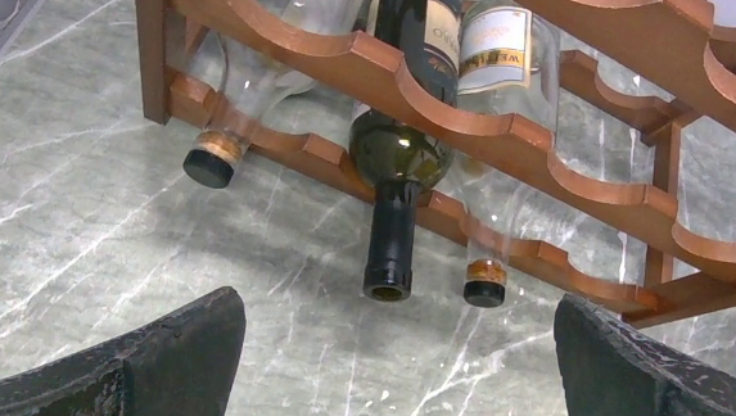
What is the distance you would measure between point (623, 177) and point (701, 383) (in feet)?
1.627

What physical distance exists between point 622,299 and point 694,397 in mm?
403

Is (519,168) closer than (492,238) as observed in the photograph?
Yes

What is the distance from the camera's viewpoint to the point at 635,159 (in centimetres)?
54.4

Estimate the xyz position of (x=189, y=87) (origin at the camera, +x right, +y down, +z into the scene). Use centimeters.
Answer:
(-11.4, -7.7, 37.3)

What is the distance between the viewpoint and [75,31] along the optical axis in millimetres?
410

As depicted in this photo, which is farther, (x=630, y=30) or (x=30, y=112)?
(x=30, y=112)

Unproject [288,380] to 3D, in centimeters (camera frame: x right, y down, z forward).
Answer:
(-5.1, 11.4, 36.5)

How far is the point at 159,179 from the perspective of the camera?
389 millimetres

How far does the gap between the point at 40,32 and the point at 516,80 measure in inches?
13.08

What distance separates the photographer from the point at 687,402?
0.072m

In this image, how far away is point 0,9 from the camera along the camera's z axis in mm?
398

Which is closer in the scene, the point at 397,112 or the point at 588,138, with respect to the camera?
the point at 397,112

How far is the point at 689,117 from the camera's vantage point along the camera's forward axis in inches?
20.16

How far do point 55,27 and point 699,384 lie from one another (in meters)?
0.447

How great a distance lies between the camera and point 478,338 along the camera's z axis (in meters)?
0.419

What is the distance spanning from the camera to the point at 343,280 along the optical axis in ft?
1.318

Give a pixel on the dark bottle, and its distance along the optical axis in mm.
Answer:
[400,154], 362 mm
